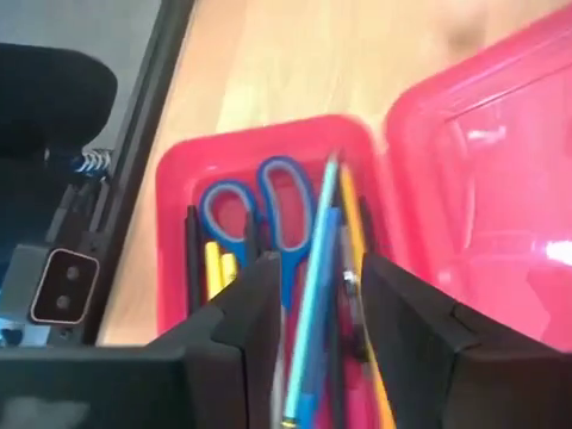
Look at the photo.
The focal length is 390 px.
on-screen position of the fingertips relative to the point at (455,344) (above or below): Above
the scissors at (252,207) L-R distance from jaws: Left by 30 millimeters
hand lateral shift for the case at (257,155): Left by 27 millimeters
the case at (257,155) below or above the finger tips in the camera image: Above
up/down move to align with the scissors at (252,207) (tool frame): Down by 28 millimeters
